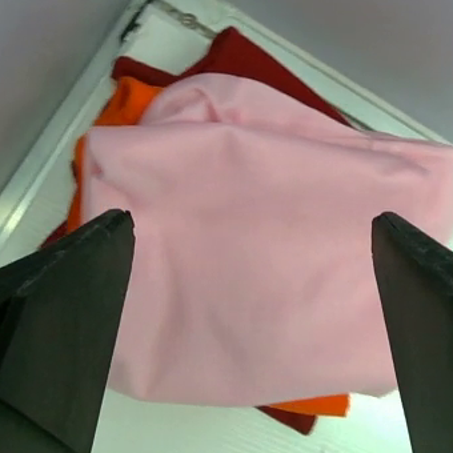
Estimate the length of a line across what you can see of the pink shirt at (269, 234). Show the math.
Actual span ~ 19.2 cm
Opposite edges: (255, 404), (282, 94)
Span in the image = sqrt((282 - 255)**2 + (404 - 94)**2) = 311 px
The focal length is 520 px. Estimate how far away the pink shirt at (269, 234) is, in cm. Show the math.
Depth = focal length * actual span / span in the image = 520 * 19.2 / 311 = 32.1 cm
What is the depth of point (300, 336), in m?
0.325
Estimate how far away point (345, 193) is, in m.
0.320
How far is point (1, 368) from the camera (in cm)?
7.6
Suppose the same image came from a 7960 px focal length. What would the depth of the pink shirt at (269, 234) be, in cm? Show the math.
Depth = focal length * actual span / span in the image = 7960 * 19.2 / 311 = 491.4 cm
